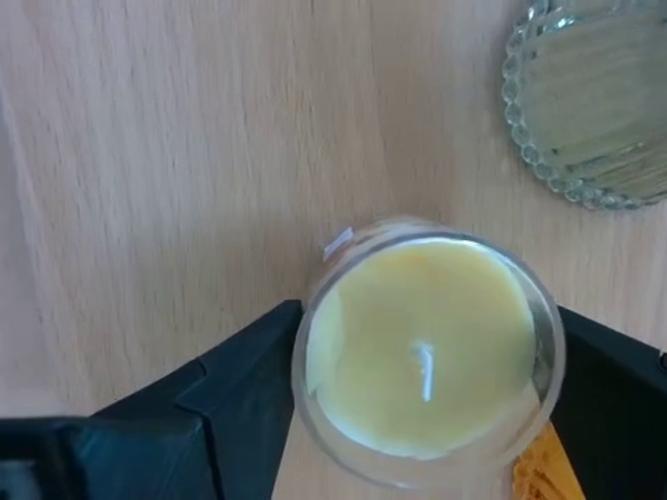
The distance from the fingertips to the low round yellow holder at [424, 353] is 0.019 meters.
